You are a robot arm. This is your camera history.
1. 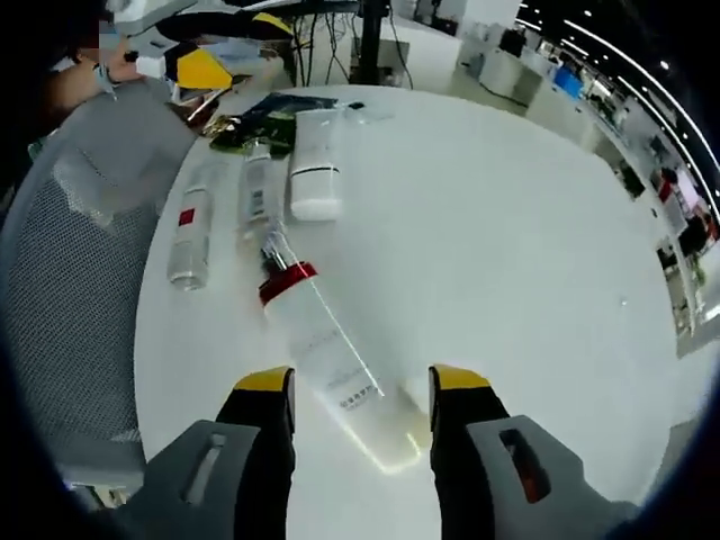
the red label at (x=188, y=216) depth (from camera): 15.4cm
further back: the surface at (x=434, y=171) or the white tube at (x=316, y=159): the surface at (x=434, y=171)
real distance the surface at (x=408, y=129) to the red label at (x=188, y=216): 27.0cm
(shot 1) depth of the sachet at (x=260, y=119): 25.3cm
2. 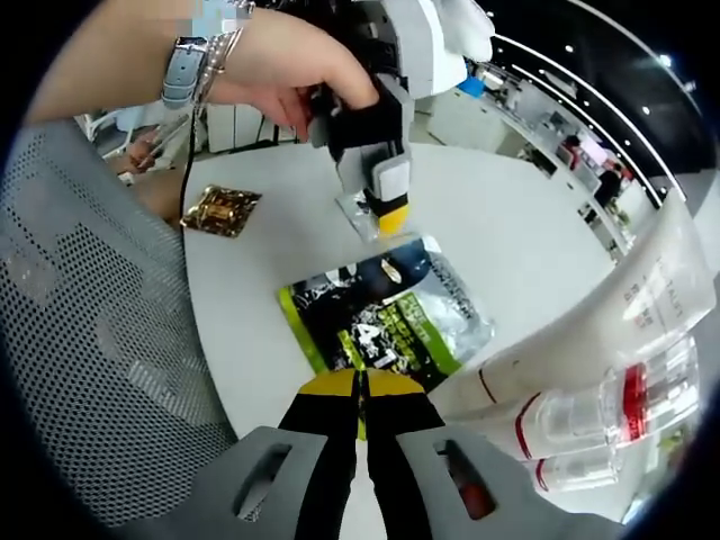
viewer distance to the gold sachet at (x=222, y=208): 19.2cm
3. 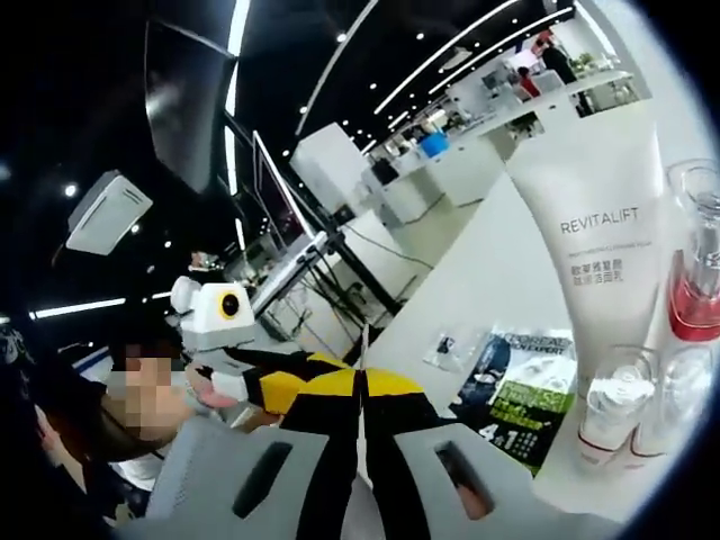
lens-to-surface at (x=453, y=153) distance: 231.2cm
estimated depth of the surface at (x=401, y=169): 311.6cm
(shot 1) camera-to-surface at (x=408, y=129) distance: 26.8cm
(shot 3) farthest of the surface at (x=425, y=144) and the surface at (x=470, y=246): the surface at (x=425, y=144)
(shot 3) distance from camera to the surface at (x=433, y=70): 379.8cm
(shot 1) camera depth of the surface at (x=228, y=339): 14.4cm
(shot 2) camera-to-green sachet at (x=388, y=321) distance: 17.1cm
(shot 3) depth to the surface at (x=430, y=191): 349.5cm
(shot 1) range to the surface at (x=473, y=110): 33.4cm
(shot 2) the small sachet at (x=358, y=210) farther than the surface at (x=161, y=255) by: 9.6cm
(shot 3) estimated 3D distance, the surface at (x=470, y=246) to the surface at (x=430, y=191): 337.8cm
